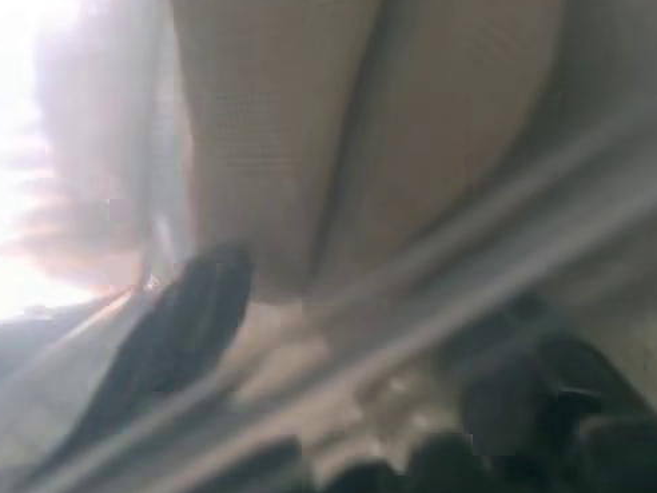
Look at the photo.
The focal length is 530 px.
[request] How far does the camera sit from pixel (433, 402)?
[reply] 98 millimeters
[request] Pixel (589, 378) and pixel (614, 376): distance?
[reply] 9 millimeters
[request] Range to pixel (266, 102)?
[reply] 96 millimeters
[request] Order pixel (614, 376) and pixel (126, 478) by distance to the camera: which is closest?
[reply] Pixel (126, 478)
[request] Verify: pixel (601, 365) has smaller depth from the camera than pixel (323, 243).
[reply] Yes
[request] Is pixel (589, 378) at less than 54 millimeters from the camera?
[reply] No
